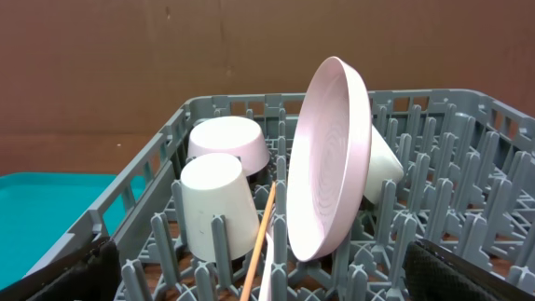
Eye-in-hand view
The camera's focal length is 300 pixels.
Along the approach direction, how far is the chopstick at (259, 240) past the fingertips, in centimetres? Return JSON.
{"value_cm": 15.6}
Compute the lateral displacement of the chopstick at (259, 240) from the center of the fingertips. Report lengths in centimetres. Return JSON. Positive means right.
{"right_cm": -0.3}
